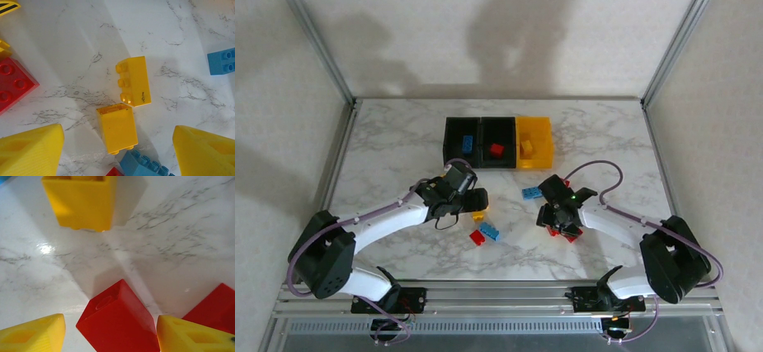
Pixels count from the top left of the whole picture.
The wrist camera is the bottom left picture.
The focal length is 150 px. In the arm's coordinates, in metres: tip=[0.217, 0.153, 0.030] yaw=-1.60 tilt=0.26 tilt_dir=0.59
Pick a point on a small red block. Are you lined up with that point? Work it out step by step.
Small red block: pixel (120, 324)
Where the gripper would land: (111, 322)
Error right in the picture ≈ 0.006 m
Error up in the picture ≈ 0.002 m
Picture right, in the arm's axes = (cos(yaw), sin(yaw)) = (cos(-1.60), sin(-1.60)) = (-0.029, -1.000)
Picture up, in the arm's axes = (-sin(yaw), cos(yaw)) = (1.000, -0.029)
Move = error right × picture right + error up × picture up = 0.006 × (-0.029, -1.000) + 0.002 × (1.000, -0.029) = (0.002, -0.006) m
New position = tip + move = (0.217, 0.153) + (0.002, -0.006) = (0.219, 0.147) m
Length of the move = √(0.002² + (-0.006)²) = 0.006 m
Lined up (within 0.02 m)? 0.006 < 0.02, so yes
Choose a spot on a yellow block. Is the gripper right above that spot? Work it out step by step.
Yellow block: pixel (81, 195)
Where the gripper would land: (111, 322)
Error right in the picture ≈ -0.013 m
Error up in the picture ≈ 0.071 m
Picture right, in the arm's axes = (cos(yaw), sin(yaw)) = (cos(-1.60), sin(-1.60)) = (-0.029, -1.000)
Picture up, in the arm's axes = (-sin(yaw), cos(yaw)) = (1.000, -0.029)
Move = error right × picture right + error up × picture up = -0.013 × (-0.029, -1.000) + 0.071 × (1.000, -0.029) = (0.071, 0.011) m
New position = tip + move = (0.217, 0.153) + (0.071, 0.011) = (0.288, 0.164) m
Length of the move = √(0.071² + 0.011²) = 0.072 m
Lined up (within 0.02 m)? 0.072 ≥ 0.02, so no
